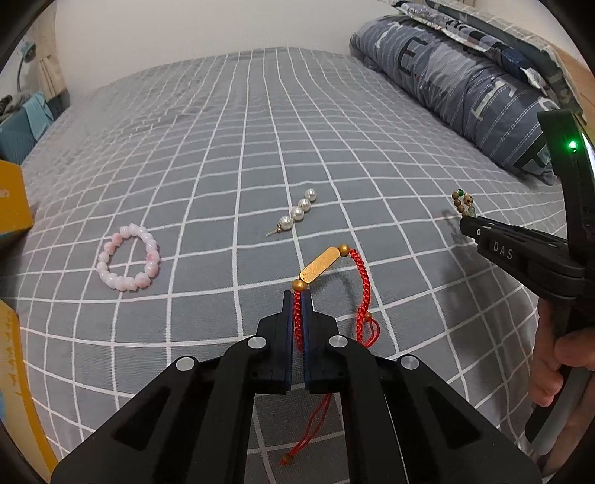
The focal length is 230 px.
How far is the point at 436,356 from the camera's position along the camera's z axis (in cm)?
12.8

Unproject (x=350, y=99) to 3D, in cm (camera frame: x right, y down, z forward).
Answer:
(13.5, -36.1, 47.7)

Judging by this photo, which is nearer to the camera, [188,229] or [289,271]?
[289,271]

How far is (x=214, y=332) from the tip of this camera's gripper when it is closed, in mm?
57

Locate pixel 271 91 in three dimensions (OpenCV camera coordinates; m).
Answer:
(-0.062, -0.384, 0.481)

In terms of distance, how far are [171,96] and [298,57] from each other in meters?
0.495

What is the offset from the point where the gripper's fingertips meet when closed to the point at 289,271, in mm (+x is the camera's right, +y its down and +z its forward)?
(-5, -15, 35)

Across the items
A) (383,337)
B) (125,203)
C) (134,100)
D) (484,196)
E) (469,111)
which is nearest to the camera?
(383,337)

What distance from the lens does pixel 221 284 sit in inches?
6.09

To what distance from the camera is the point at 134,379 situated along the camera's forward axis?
0.103 m

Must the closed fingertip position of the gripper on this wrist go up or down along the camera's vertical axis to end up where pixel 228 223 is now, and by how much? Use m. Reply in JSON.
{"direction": "up", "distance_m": 0.053}

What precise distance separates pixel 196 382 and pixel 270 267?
11.6 cm

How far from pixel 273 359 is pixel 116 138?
1.764 ft

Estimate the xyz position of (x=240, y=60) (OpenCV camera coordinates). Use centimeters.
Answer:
(-20.6, -68.3, 63.0)

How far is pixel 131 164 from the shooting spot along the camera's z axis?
266mm

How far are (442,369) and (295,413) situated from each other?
0.108 meters

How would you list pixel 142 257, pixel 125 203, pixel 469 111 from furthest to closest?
pixel 469 111 > pixel 125 203 > pixel 142 257

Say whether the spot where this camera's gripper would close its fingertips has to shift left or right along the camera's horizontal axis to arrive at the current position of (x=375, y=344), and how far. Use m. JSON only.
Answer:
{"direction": "right", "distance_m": 0.052}

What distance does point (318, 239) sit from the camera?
0.609 ft

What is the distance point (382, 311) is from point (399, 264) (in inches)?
1.84

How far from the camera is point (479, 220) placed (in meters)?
0.149

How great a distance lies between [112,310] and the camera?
0.130 metres

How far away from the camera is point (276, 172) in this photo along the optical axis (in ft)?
0.809

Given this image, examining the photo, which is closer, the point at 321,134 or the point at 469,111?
the point at 321,134

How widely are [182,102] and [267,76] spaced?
0.909 feet

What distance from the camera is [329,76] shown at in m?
0.588

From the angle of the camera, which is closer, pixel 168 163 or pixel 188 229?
pixel 188 229
